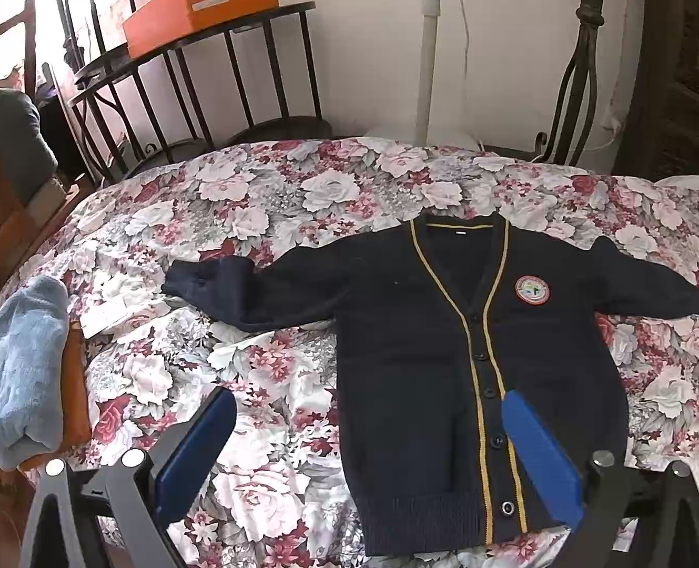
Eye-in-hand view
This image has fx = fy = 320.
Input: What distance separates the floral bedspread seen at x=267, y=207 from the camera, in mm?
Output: 552 mm.
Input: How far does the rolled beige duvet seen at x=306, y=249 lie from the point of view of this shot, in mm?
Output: I don't see the rolled beige duvet anywhere in the frame.
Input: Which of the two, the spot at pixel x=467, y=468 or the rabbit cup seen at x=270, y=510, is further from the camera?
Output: The camera can't see the rabbit cup from here.
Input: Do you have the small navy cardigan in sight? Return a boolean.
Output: true
